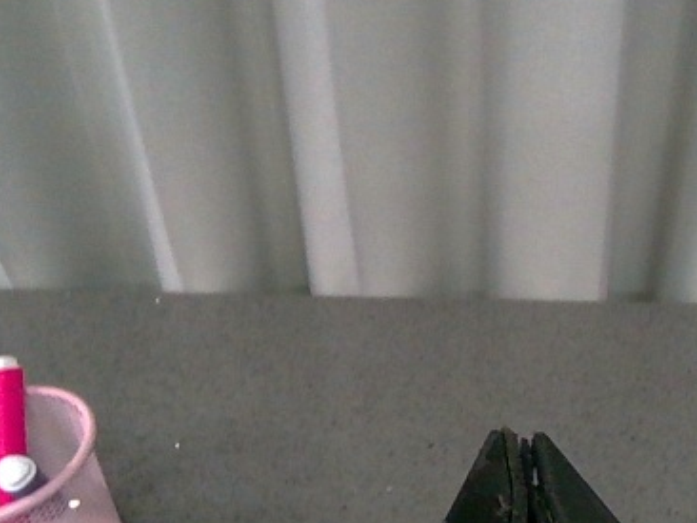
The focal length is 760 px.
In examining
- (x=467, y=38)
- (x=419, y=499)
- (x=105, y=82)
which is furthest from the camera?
(x=105, y=82)

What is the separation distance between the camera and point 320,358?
57.8 cm

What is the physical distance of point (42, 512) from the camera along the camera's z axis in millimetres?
348

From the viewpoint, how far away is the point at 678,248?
61.3cm

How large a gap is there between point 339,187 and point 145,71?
0.161 meters

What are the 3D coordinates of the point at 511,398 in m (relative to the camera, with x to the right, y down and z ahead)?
(0.114, 0.096, 0.518)

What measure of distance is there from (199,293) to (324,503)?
0.274 meters

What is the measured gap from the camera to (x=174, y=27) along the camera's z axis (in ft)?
1.837

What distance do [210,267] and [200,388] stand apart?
13.9 cm

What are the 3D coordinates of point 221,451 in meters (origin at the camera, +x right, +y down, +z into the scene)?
(-0.081, 0.123, 0.497)

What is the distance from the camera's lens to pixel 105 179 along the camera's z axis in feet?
2.239

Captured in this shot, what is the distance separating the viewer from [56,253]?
0.704 meters

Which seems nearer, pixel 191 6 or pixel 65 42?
pixel 191 6

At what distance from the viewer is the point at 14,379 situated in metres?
0.391

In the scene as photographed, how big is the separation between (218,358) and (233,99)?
0.200 metres

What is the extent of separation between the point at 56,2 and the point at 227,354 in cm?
29.4

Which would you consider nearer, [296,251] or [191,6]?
[191,6]

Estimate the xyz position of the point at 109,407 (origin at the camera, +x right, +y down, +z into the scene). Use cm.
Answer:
(-16.5, 10.3, 54.6)

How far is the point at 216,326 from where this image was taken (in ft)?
2.062

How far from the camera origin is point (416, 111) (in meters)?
0.568

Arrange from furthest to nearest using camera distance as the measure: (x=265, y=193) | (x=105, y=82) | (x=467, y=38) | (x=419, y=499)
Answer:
(x=265, y=193), (x=105, y=82), (x=467, y=38), (x=419, y=499)

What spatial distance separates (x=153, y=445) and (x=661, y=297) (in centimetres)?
43.4
